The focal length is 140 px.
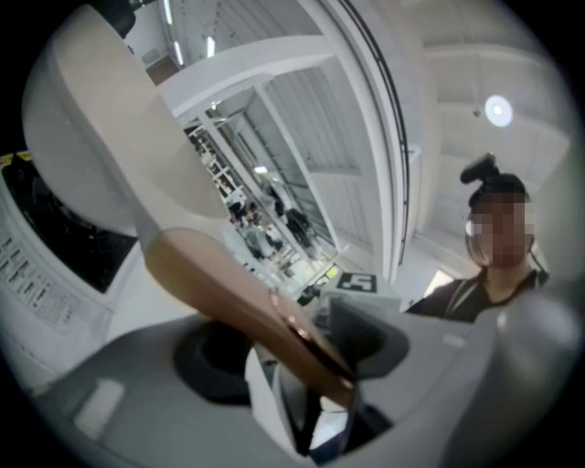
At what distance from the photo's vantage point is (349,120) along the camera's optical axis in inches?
44.41

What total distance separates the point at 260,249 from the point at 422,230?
5152 mm

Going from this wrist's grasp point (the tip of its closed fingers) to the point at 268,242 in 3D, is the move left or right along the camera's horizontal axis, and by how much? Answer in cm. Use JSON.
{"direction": "left", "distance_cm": 27.6}

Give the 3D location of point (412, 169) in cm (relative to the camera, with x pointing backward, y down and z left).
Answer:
(-246.1, -152.1, -278.7)

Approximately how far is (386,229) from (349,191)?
942 millimetres

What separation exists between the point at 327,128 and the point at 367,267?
388.6 centimetres

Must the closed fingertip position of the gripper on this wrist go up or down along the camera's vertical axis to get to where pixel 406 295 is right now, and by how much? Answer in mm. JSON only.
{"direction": "down", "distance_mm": 1843}

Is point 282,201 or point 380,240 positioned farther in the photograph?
point 380,240

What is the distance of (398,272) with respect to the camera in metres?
3.83

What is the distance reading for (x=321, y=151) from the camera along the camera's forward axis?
2184 mm

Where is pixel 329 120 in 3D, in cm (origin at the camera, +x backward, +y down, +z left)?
(-154.6, -157.4, -48.9)

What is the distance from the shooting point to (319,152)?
7.374 feet

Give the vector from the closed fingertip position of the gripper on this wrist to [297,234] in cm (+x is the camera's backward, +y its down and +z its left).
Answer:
(-120.7, -5.0, -2.6)

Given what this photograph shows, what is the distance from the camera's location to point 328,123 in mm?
1609

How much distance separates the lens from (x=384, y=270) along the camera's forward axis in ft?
9.12

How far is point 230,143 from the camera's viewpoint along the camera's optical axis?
14.801 ft

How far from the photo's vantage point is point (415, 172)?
2558mm

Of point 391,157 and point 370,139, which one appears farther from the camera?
point 391,157

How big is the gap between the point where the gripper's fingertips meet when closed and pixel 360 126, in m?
1.64

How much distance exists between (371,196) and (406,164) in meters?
1.28

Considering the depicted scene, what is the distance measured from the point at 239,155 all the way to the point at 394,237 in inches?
226.32

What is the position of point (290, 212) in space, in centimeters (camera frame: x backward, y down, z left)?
(-144.4, -22.9, 4.0)

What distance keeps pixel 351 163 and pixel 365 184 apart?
0.47m

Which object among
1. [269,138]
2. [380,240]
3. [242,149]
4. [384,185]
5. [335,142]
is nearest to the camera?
[269,138]

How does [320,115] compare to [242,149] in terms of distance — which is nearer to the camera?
[320,115]

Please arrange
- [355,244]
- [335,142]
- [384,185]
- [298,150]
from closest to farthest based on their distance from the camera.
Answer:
[384,185], [335,142], [298,150], [355,244]

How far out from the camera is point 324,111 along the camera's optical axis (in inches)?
58.93
